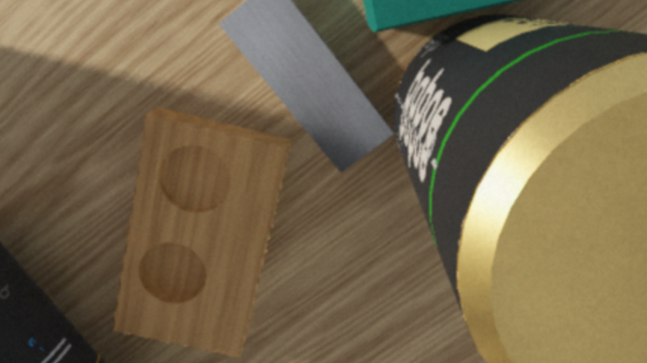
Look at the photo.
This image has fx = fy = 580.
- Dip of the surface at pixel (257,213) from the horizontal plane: 0 degrees
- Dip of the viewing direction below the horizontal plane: 72 degrees
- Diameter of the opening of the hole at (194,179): 2.4 cm
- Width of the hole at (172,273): 2.4 cm
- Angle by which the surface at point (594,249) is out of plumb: 90 degrees
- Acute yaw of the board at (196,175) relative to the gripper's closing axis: 75 degrees
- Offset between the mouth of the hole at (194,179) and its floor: 0.4 cm
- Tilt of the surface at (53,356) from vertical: 14 degrees
